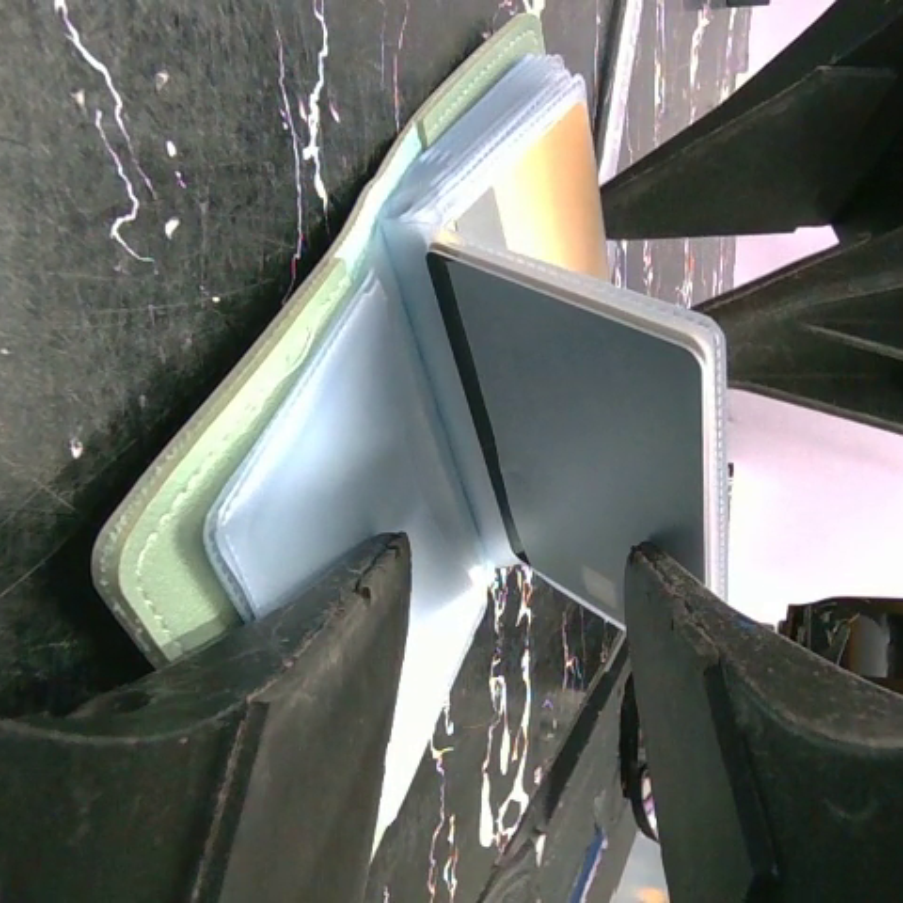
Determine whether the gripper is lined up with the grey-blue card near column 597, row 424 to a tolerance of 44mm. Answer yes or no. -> Yes
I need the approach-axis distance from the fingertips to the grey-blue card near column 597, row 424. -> Around 7mm
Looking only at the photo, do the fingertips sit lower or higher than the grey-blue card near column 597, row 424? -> Lower
